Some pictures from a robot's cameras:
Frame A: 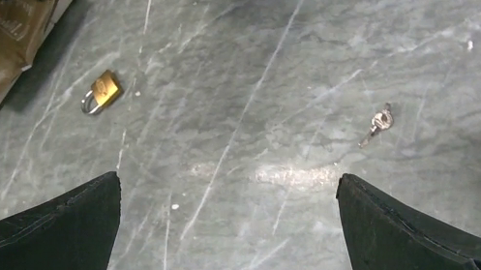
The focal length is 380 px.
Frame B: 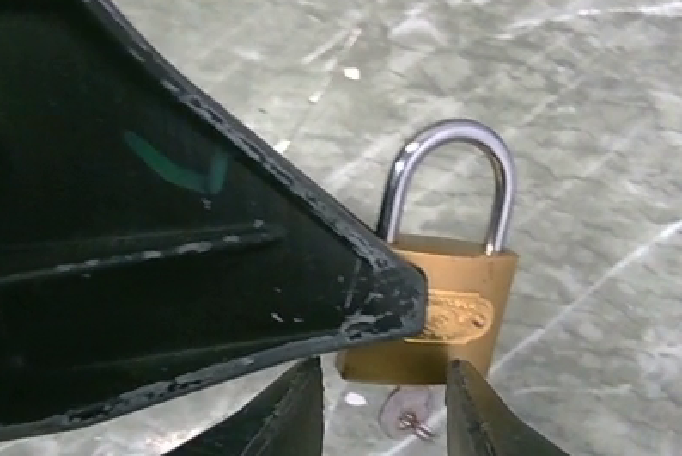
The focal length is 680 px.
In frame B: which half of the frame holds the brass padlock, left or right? right
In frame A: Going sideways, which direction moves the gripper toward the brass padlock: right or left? left
